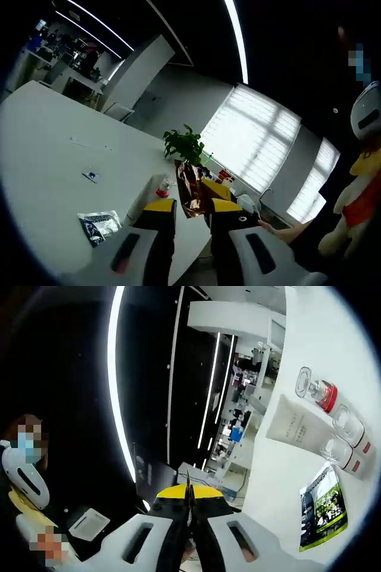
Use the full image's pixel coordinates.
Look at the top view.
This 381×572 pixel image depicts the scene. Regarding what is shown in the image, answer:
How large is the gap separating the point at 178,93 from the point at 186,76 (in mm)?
629

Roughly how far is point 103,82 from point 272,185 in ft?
19.834

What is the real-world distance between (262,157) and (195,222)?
7.117ft

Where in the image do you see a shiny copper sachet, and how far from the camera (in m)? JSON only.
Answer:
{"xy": [189, 189], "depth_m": 0.130}

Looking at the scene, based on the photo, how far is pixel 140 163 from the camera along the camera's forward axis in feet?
2.200

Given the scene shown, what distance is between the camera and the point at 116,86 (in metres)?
2.159

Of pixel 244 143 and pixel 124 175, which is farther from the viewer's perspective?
pixel 244 143

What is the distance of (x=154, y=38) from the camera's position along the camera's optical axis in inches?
84.13

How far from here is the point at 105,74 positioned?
3900 mm

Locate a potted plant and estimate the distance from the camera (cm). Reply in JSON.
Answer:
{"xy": [184, 144], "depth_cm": 100.9}

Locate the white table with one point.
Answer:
(41, 149)

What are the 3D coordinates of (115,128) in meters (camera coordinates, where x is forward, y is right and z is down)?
(0.860, -0.613, -0.111)

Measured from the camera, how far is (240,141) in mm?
2422

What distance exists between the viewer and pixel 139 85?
103.13 inches

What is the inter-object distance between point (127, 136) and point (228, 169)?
2008 mm

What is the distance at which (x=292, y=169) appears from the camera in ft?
5.957

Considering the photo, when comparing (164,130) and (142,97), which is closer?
(164,130)

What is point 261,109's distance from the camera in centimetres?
235.7

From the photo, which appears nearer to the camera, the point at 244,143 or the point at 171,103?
the point at 244,143

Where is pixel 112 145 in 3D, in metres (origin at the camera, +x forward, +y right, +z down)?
(0.589, -0.444, 0.018)
